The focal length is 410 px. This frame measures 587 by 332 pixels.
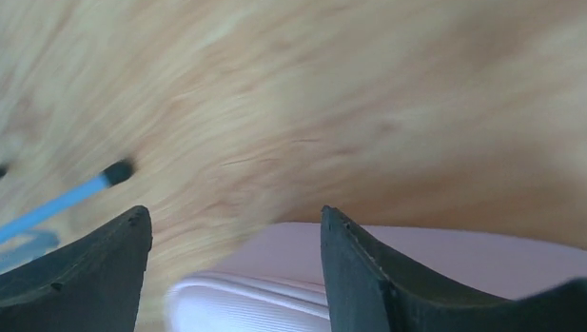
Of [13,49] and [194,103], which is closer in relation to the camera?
[194,103]

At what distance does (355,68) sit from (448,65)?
0.049 metres

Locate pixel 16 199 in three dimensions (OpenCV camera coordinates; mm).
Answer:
(-408, 49, 555)

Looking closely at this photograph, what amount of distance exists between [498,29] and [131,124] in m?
0.291

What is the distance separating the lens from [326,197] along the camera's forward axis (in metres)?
0.272

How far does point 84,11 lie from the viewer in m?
0.346

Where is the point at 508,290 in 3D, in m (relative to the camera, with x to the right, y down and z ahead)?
(0.093, 0.054, 0.188)

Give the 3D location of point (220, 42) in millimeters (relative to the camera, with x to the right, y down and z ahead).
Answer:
(-51, -86, 279)

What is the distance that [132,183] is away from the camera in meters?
0.384

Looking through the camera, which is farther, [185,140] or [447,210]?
[185,140]

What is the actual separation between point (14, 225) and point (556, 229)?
15.21 inches

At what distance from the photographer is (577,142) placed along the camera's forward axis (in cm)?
19.5

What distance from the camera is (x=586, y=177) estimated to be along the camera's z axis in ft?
0.647

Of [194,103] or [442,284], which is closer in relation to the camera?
[442,284]

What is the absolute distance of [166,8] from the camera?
0.965 ft

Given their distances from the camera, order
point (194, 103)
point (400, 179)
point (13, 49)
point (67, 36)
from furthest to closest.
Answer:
point (13, 49), point (67, 36), point (194, 103), point (400, 179)

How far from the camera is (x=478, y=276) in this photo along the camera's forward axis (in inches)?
7.83

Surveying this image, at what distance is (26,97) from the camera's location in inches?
17.71

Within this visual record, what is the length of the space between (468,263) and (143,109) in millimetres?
272

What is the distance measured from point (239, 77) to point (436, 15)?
130 mm

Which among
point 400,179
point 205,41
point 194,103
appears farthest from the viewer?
point 194,103

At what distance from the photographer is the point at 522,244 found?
0.702ft

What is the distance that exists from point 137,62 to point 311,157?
6.86 inches
